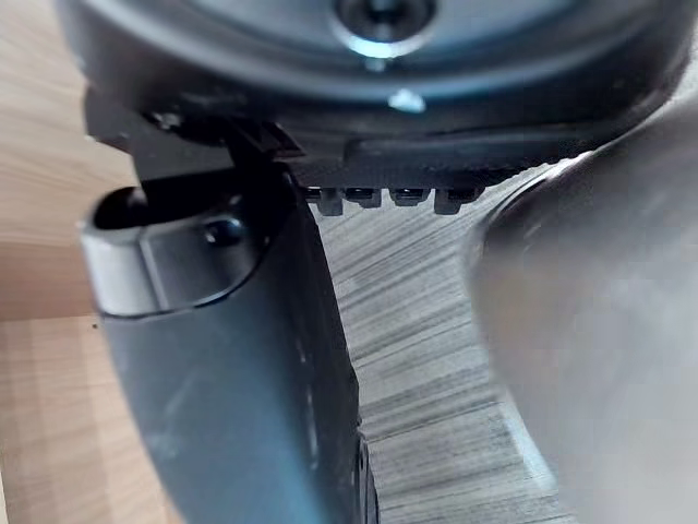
What distance separates the spot at (554, 390) from the camera (inches)? Number only.
1.8

What distance separates the spot at (113, 350) from the camera (inches)? Number only.
1.9

What distance separates the spot at (208, 447) from the camera (inches)? Number only.
2.1

What distance separates the spot at (470, 432) from the camera (inches)? Number only.
23.4

What distance separates the spot at (285, 271) from the camera (inches)? Number only.
2.1

